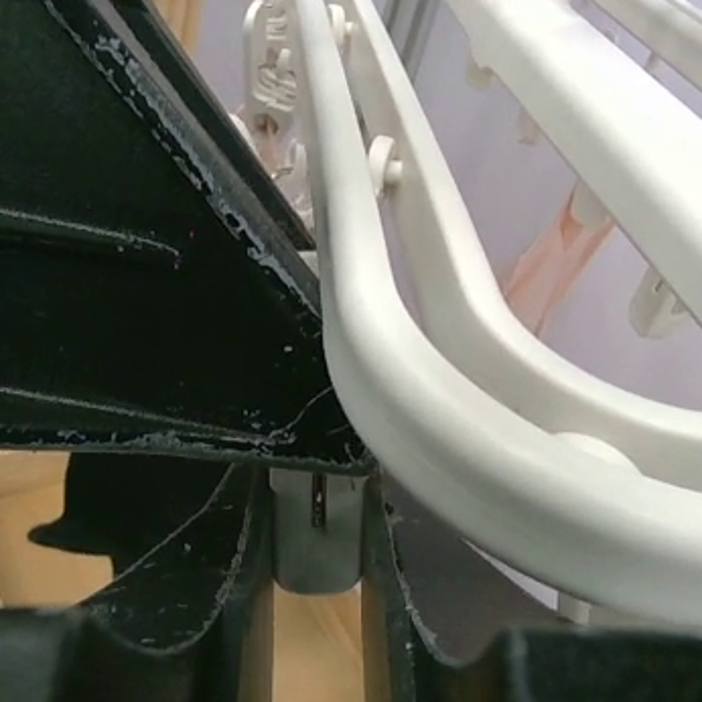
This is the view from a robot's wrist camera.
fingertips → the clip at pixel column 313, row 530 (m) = 0.031
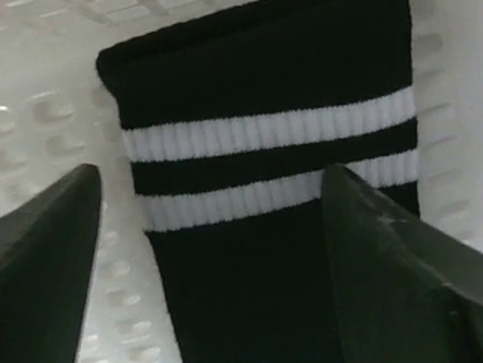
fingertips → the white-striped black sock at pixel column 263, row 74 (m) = 0.030
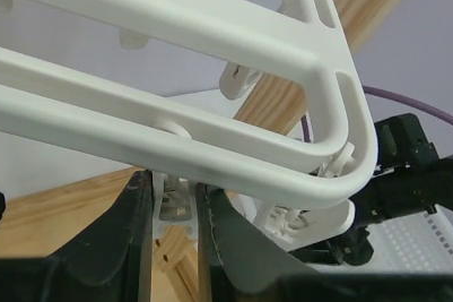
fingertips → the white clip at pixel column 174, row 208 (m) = 0.013
